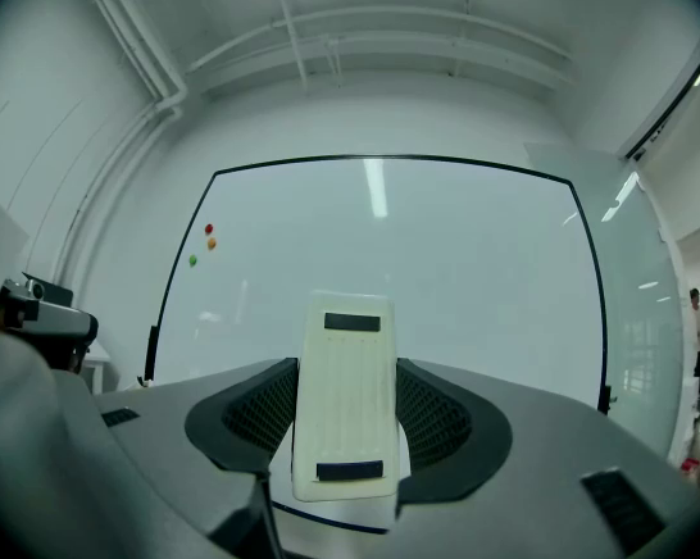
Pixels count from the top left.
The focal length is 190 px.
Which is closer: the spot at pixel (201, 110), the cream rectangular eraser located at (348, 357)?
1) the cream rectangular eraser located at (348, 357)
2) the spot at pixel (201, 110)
1

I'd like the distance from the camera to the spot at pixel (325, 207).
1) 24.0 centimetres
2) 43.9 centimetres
2

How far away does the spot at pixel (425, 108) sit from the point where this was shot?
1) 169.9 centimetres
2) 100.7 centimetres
2

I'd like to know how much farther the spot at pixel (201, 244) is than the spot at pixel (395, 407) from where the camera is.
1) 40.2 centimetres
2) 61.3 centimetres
1

